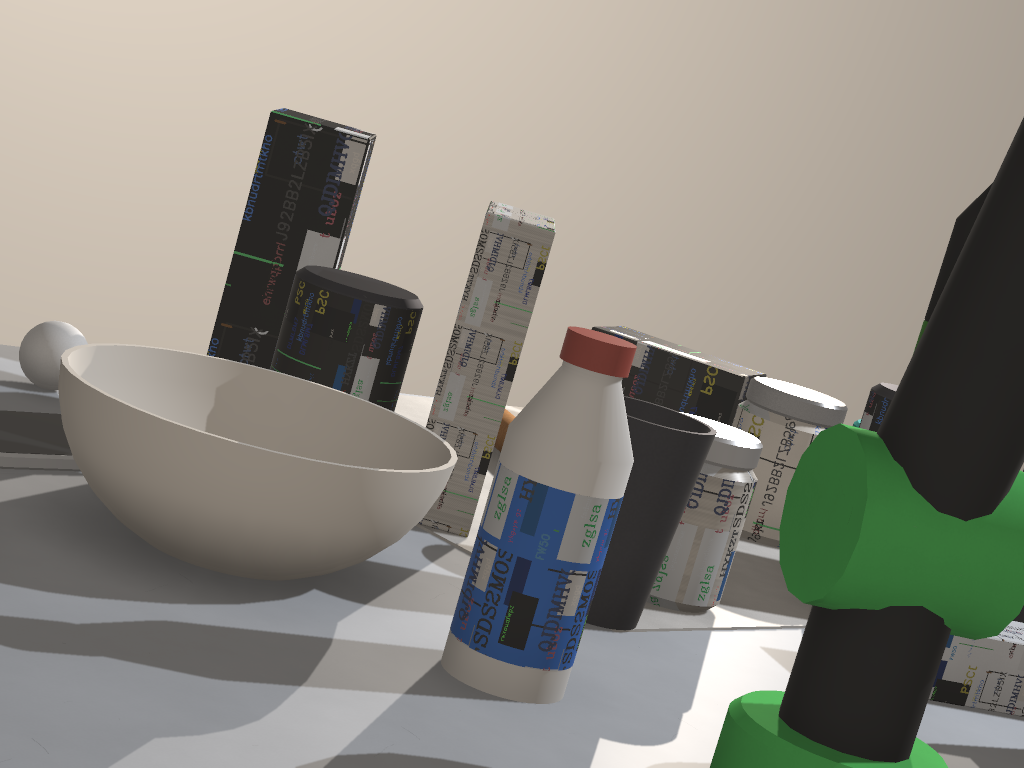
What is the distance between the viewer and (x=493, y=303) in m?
1.07

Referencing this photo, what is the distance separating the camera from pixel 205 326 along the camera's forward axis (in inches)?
197.30

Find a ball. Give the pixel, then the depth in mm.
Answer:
(47, 351), 1140 mm

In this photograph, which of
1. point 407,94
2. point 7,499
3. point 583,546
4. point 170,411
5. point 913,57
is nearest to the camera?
point 583,546

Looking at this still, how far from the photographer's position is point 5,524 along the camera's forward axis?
0.88 meters

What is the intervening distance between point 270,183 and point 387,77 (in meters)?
3.90

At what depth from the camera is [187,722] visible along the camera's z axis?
0.71 m

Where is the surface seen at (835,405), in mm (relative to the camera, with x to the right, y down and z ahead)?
(207, 14, 1292)

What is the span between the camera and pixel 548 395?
83.5 cm

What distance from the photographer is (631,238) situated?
5.54m

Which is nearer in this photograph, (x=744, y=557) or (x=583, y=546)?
(x=583, y=546)

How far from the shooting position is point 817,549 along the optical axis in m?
0.77

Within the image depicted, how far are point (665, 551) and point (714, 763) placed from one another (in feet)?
0.67

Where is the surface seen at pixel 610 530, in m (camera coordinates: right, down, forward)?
(0.041, 0.061, 0.844)

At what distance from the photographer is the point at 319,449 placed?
1012mm

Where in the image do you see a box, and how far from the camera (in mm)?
[486,353], 1072 mm

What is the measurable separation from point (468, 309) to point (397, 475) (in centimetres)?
21.5

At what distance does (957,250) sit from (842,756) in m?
0.75

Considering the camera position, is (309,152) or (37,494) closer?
(37,494)
